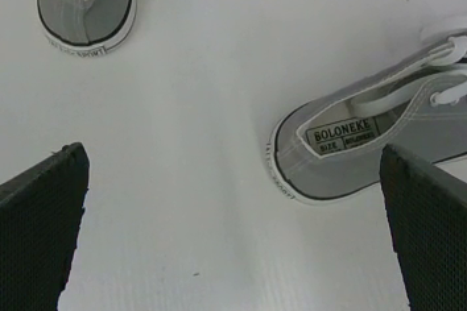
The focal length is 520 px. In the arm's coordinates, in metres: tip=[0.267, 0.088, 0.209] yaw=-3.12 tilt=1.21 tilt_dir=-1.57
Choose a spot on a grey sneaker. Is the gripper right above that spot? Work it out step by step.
Grey sneaker: pixel (453, 103)
Going straight down, the gripper lands at: (210, 220)
Offset right in the picture: about 0.143 m
Offset up in the picture: about 0.063 m
Picture right, in the arm's axes = (cos(yaw), sin(yaw)) = (cos(-3.12), sin(-3.12)) = (-1.000, -0.022)
Picture up, in the arm's axes = (-sin(yaw), cos(yaw)) = (0.022, -1.000)
Move = offset right * picture right + offset up * picture up = 0.143 * (-1.000, -0.022) + 0.063 * (0.022, -1.000) = (-0.142, -0.066) m
Target = tip + move = (0.267, 0.088) + (-0.142, -0.066) = (0.125, 0.022) m
Distance to move = sqrt((-0.142)^2 + (-0.066)^2) = 0.157 m
Lined up (within 0.02 m)? 0.157 >= 0.02, so no
